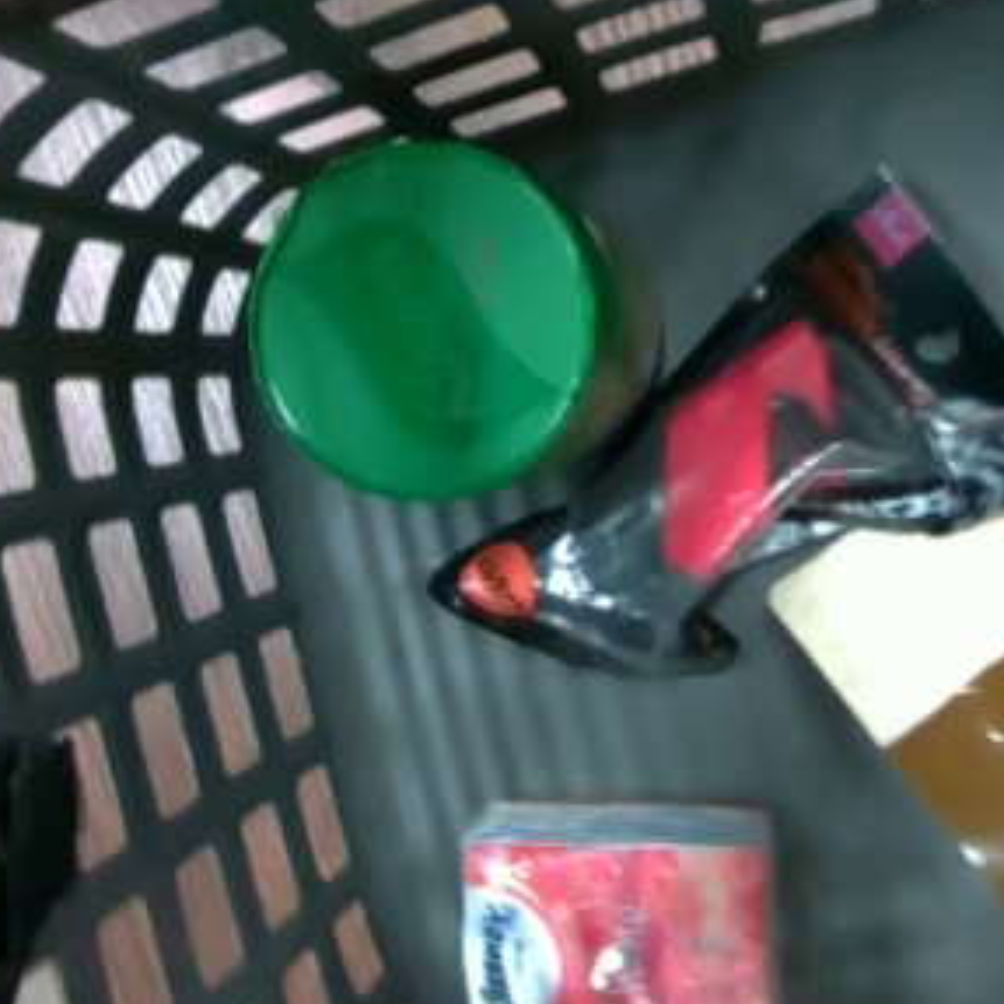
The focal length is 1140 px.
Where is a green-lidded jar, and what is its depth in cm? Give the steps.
Pixel: (456, 320)
Edges: (340, 477), (544, 193)
Span in pixels = sqrt((544 - 340)^2 + (477 - 193)^2) = 350 px
True span ≈ 6.5 cm
Distance = focal length * true span / span in pixels = 1140 * 6.5 / 350 = 21.2 cm
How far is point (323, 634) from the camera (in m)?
0.30
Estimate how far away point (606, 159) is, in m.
0.28
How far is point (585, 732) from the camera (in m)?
0.29
